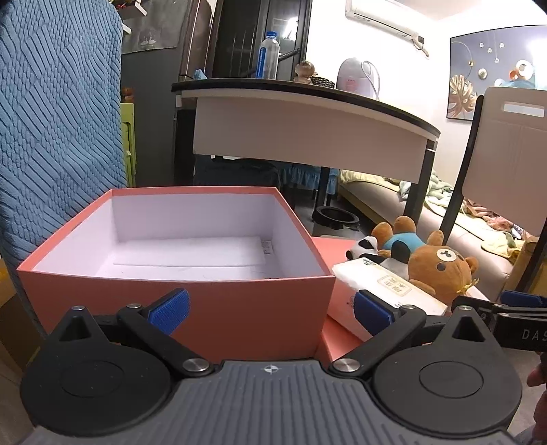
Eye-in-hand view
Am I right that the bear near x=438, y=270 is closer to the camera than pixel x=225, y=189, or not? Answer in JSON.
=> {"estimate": true}
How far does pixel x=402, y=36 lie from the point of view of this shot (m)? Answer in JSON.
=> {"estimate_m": 1.903}
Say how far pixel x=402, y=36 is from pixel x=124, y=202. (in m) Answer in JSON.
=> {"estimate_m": 3.029}
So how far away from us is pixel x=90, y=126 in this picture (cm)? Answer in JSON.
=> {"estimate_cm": 33.1}
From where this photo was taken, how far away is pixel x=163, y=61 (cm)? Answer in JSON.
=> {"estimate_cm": 144.8}
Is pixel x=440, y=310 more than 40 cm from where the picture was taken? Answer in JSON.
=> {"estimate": false}
